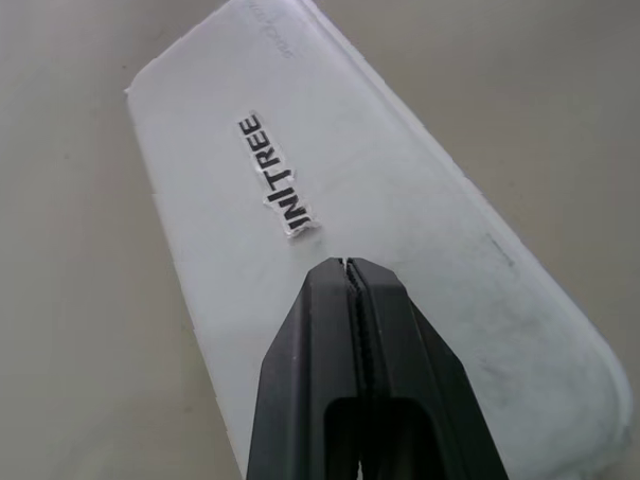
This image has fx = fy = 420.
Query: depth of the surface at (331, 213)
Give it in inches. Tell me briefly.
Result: Relative to the camera, the surface at (331, 213) sits at a depth of 4.4 inches.
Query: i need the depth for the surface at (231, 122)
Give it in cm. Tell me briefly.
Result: Along the camera's viewing axis, the surface at (231, 122) is 13.9 centimetres out.
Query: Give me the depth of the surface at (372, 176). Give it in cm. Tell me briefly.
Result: In this image, the depth of the surface at (372, 176) is roughly 11.1 centimetres.
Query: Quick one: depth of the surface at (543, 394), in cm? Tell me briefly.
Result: The surface at (543, 394) sits 8.1 centimetres from the camera.
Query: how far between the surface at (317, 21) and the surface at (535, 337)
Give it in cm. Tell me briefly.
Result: As the crow flies, the surface at (317, 21) to the surface at (535, 337) is 11.7 centimetres.
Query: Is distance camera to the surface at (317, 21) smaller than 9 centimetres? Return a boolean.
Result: false
